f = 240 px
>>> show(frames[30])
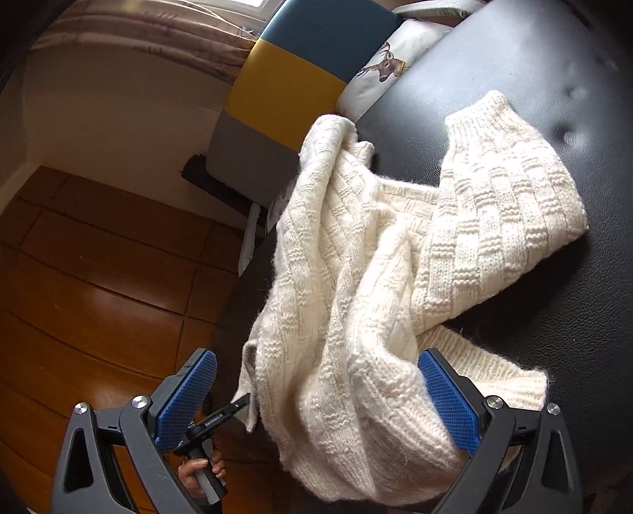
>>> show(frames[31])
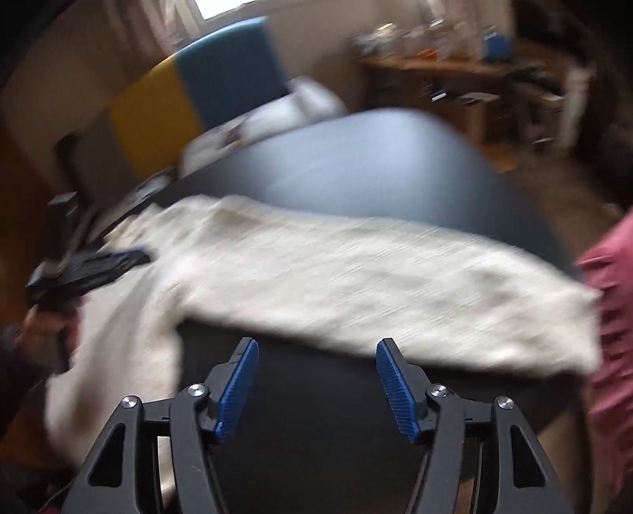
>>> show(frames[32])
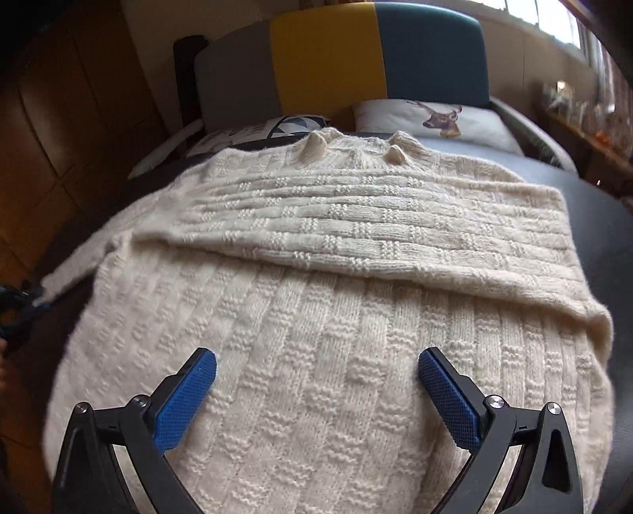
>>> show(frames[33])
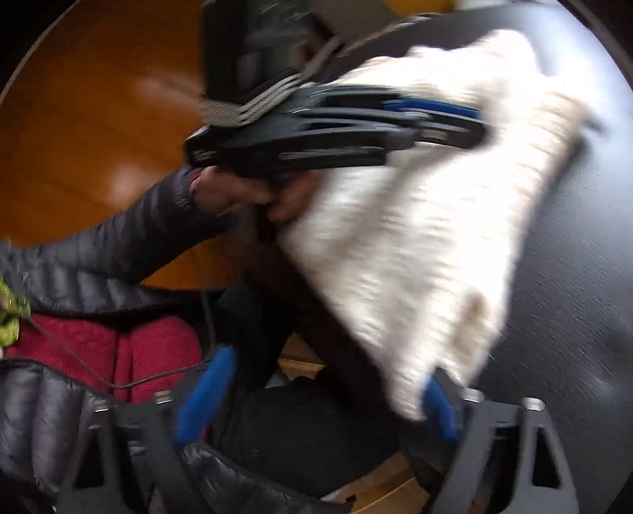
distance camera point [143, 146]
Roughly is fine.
That's 99cm.
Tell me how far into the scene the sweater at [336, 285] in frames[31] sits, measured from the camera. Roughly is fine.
Roughly 20cm.
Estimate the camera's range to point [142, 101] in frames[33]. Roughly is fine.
Looks like 90cm.
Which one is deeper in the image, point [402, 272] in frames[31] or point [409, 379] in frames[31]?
Point [402, 272] in frames[31].
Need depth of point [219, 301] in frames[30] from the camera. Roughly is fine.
Roughly 143cm.
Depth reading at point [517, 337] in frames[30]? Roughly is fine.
Its depth is about 11cm.
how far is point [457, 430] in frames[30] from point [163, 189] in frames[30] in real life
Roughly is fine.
About 184cm apart.
